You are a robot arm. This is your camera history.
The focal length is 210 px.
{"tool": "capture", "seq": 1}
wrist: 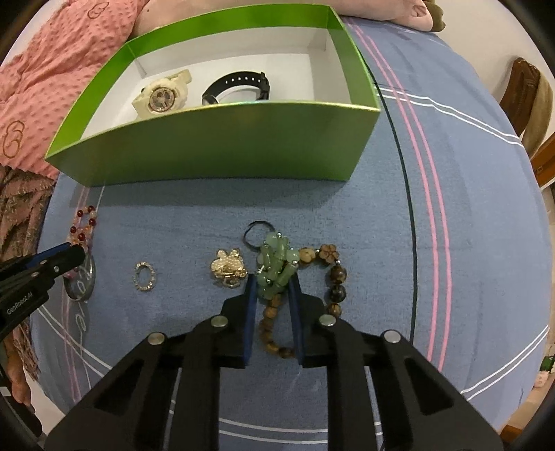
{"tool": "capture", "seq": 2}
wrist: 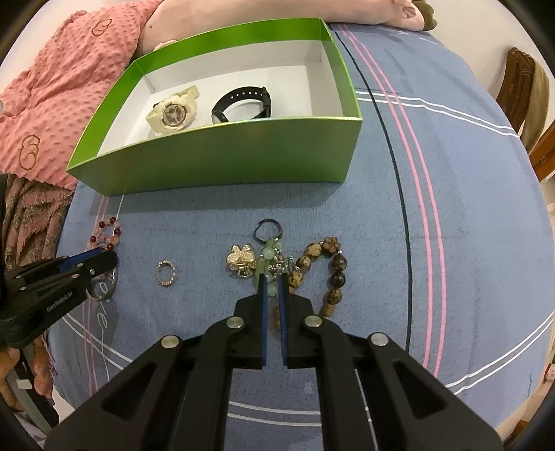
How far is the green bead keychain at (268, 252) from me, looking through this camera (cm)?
About 15.6 cm.
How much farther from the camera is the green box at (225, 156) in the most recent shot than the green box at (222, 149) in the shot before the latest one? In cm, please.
2.1 cm.
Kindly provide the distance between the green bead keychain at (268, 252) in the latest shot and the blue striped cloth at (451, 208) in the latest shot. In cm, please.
About 17.4 cm.
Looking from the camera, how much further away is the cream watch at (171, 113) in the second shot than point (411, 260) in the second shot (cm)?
About 5.0 cm.
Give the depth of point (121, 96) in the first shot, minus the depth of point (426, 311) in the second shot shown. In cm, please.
6.8 cm.
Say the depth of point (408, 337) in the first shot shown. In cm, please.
About 11.3 cm.
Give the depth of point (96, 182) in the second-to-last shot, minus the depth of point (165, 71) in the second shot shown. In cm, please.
-6.6 cm.
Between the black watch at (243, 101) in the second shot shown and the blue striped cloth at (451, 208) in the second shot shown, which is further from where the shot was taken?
The black watch.
